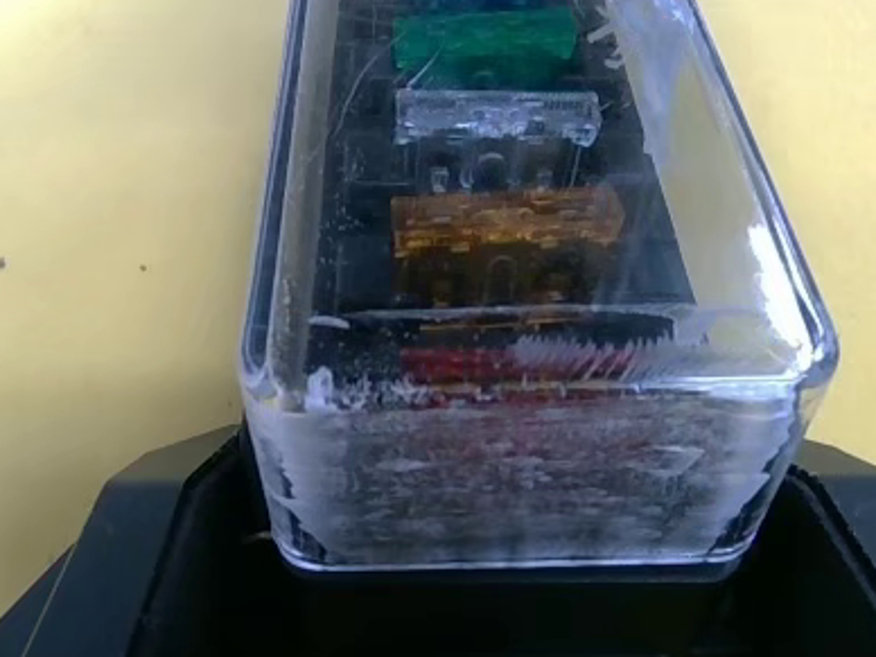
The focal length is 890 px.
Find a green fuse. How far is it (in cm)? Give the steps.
Location: (529, 41)
Opposite edges: (395, 47), (575, 38)
Span in the image = sqrt((575 - 395)^2 + (47 - 38)^2) = 180 px
True span: about 2.0 cm
Distance = focal length * true span / span in the image = 890 * 2.0 / 180 = 9.9 cm
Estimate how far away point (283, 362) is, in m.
0.062
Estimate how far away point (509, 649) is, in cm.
7.6
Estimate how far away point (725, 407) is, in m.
0.060
